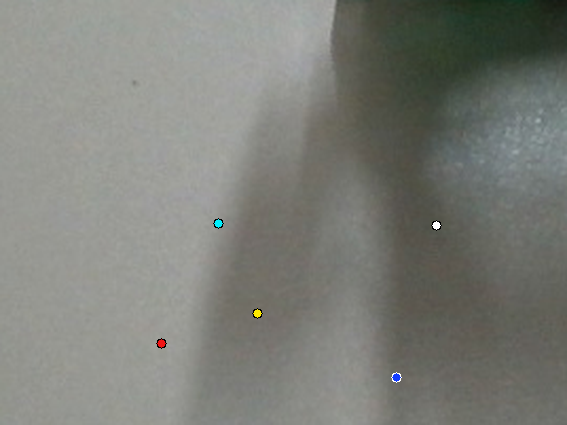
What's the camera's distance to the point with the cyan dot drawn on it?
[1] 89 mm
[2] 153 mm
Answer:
2
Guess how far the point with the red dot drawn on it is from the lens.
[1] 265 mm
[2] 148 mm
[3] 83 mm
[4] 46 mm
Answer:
2
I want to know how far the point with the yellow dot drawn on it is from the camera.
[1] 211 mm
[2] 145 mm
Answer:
2
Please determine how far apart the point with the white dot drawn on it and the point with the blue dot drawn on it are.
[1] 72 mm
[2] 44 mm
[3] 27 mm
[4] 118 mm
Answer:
3
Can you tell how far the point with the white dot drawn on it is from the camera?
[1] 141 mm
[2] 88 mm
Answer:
1
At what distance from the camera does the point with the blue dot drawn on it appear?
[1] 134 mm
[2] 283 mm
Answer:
1
